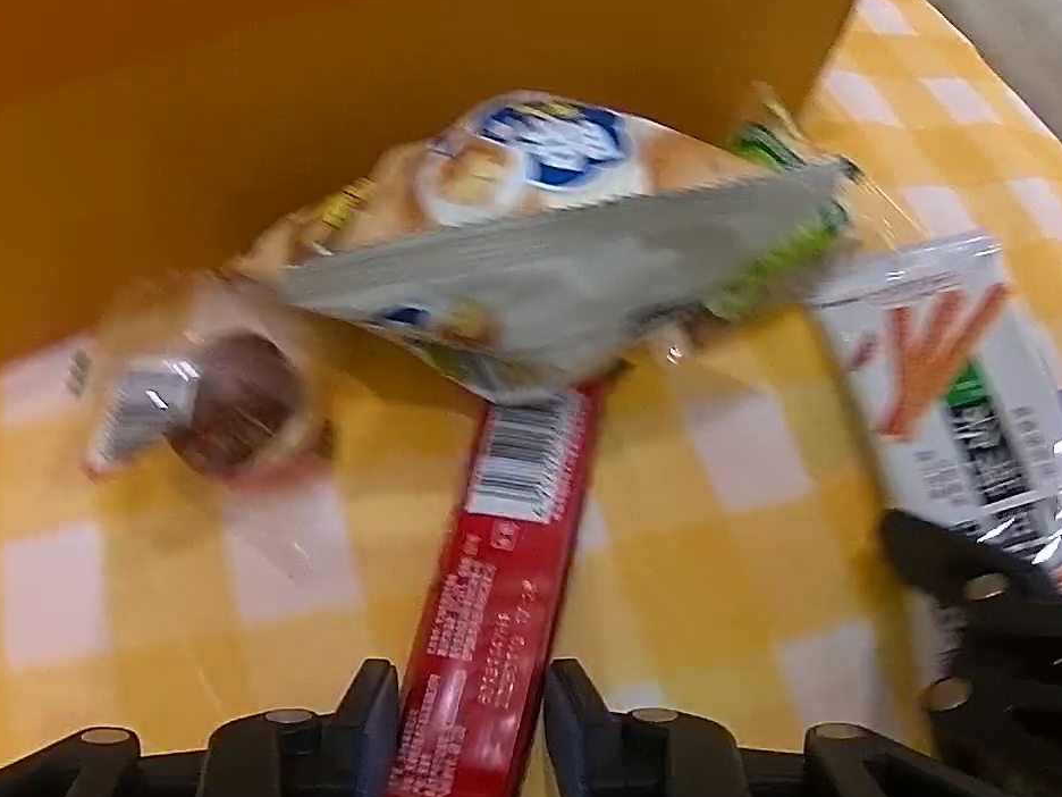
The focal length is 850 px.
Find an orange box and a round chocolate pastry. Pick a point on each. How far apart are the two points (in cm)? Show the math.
Orange box: pixel (89, 1), depth ≈ 12.5 cm
Round chocolate pastry: pixel (252, 391), depth ≈ 16.8 cm
Offset in the image plane ≈ 7.4 cm
Depth offset = 16.8 − 12.5 = 4.3 cm
Straight-line distance = √(offset in the image plane² + depth offset²) = √(7.4² + 4.3²) = 8.6 cm
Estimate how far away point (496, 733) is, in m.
0.155
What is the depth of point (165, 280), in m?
0.188
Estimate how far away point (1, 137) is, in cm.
14.1
